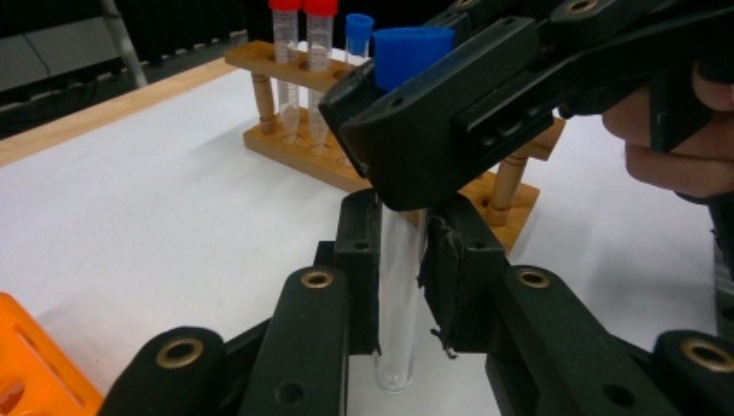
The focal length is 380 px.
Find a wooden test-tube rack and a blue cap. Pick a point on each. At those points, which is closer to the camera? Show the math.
Wooden test-tube rack: at (502, 198), depth ≈ 23.1 cm
Blue cap: at (411, 47), depth ≈ 7.5 cm
Comparison: 7.5 < 23.1
Closer to the camera: blue cap
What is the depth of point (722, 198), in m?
0.132
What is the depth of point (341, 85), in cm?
9.1
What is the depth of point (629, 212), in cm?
28.1
